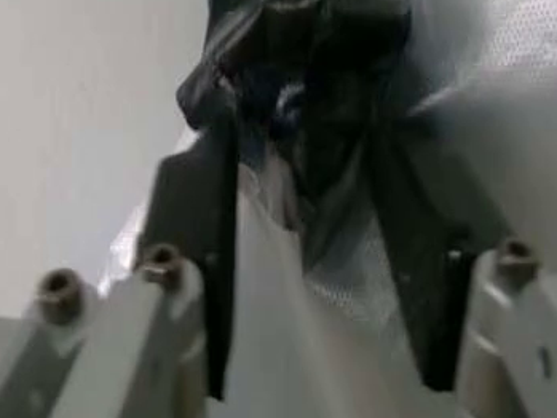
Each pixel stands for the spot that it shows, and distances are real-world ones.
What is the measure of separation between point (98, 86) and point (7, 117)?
0.06 m

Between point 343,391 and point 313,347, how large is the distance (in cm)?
1.2

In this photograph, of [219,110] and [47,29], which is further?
[47,29]

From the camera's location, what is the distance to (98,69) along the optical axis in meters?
0.21

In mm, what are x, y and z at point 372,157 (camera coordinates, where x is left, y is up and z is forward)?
(-23, 10, 127)

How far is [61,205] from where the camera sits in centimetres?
22.3

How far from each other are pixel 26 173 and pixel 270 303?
13.7 centimetres

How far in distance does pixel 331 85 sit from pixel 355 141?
0.039 feet

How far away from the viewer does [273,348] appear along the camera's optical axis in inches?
6.29

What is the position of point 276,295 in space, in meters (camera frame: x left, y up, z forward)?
(0.001, -0.019, 0.158)

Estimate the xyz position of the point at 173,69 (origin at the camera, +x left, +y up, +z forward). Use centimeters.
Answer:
(4.0, 4.0, 19.2)

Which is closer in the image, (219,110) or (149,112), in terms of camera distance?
(219,110)

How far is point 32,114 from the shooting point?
0.733ft

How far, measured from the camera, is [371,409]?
0.15m

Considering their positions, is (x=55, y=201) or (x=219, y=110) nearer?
(x=219, y=110)

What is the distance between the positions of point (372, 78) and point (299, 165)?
2.4cm

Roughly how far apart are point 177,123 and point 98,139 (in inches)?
1.56

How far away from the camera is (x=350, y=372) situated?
0.15 meters

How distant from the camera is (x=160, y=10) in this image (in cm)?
19.1

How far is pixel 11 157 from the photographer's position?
0.23 metres

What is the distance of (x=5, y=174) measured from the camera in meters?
0.23
